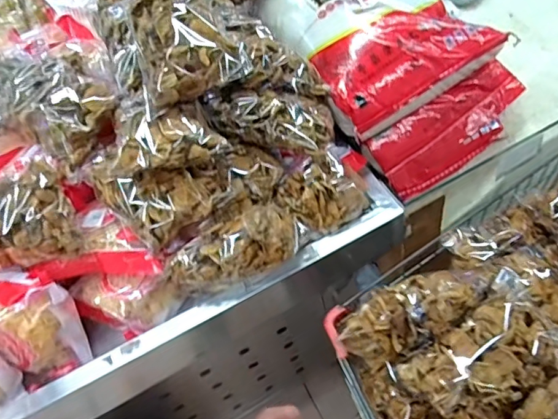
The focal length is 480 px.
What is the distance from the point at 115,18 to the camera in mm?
726

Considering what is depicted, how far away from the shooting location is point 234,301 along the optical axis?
798 mm

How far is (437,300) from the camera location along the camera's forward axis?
2.057ft

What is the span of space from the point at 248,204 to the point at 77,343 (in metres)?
0.332

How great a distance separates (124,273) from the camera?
0.766 metres

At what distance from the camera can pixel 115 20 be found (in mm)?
729

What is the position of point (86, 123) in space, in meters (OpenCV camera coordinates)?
(-0.280, -0.129, 0.738)

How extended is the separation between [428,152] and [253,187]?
1.143 ft

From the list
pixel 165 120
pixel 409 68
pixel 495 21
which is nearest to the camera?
pixel 165 120

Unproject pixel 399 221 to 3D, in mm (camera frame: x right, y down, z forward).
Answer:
(202, 19, 778)

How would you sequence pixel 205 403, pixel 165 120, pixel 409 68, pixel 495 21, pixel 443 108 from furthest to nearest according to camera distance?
1. pixel 205 403
2. pixel 495 21
3. pixel 443 108
4. pixel 409 68
5. pixel 165 120

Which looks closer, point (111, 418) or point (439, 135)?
point (439, 135)

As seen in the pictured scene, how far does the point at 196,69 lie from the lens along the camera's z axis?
0.662 meters

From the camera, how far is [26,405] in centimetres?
78.1

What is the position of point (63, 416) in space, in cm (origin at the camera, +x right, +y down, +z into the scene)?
(-45.0, 43.6, 110.3)

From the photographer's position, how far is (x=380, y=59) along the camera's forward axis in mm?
758

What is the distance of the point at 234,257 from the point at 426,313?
274mm

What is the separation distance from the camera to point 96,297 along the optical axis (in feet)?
2.528

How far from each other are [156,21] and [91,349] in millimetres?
517

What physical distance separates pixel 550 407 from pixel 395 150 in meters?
0.478

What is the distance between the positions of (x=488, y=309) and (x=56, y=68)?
73.5 cm

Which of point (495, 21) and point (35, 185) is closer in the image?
point (35, 185)

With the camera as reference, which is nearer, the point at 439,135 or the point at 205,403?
the point at 439,135
